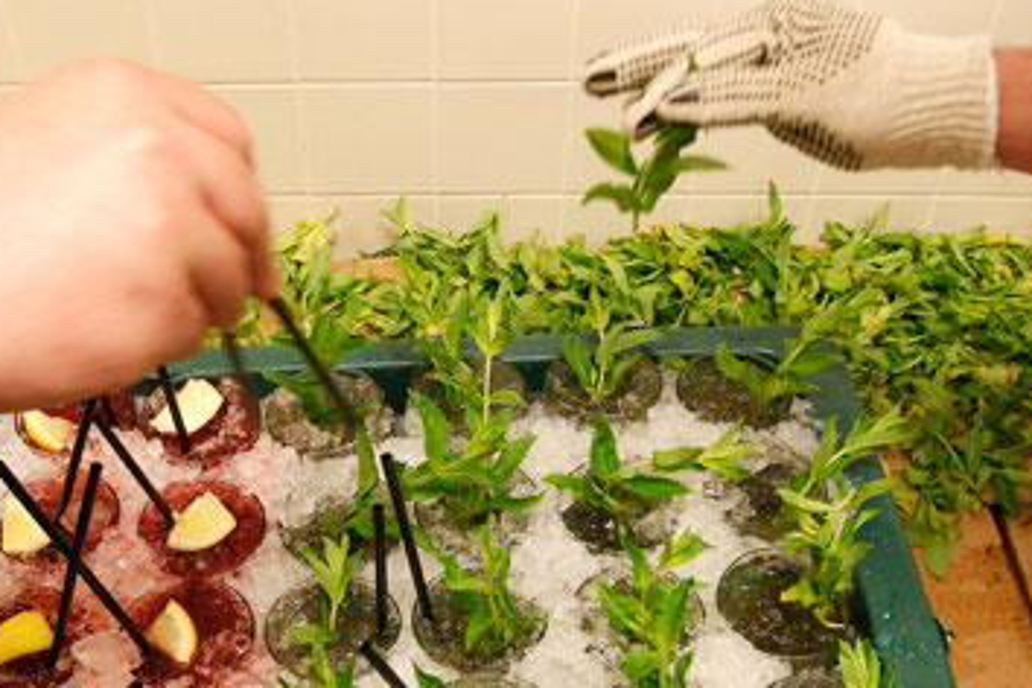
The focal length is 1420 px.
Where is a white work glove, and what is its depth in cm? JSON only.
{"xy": [814, 86], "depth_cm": 72.5}
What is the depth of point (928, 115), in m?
0.726
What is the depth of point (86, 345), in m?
0.534
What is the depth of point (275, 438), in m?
0.862
